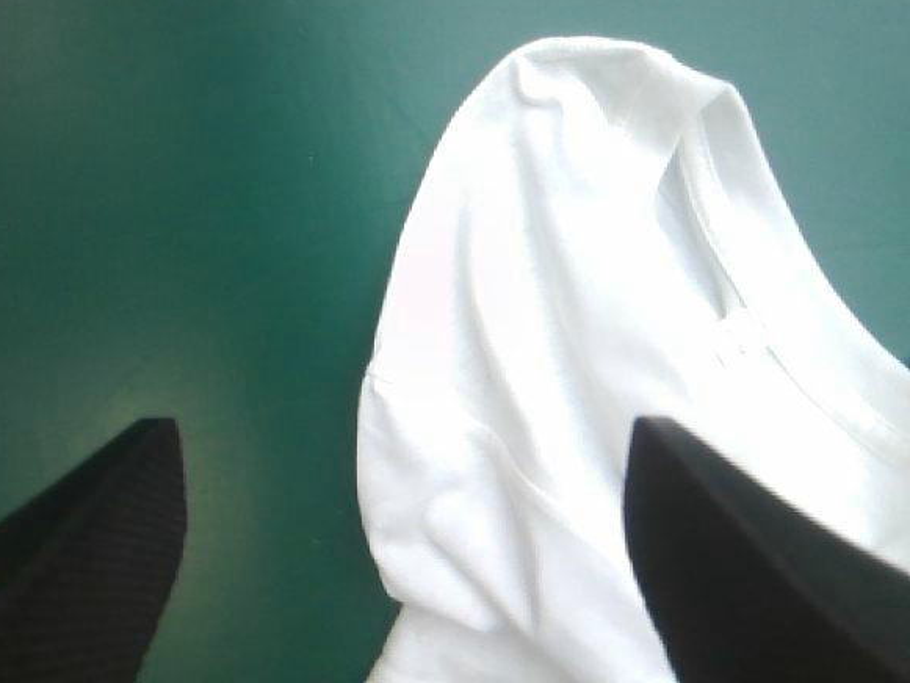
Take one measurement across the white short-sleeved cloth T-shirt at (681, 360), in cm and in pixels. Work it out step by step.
Real size ≈ 17.6 cm
Edges: (370, 360), (896, 360)
Size in pixels = 896 - 370 = 526 px
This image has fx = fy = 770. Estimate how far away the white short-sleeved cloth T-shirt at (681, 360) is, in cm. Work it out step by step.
Distance from the camera = focal length · real size / size in pixels = 770 · 17.6 / 526 = 25.8 cm
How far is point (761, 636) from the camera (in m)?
0.080
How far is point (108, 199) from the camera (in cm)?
28.1
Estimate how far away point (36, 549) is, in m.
0.080
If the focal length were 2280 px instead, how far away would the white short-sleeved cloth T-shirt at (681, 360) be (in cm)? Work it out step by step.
Distance from the camera = focal length · real size / size in pixels = 2280 · 17.6 / 526 = 76.3 cm
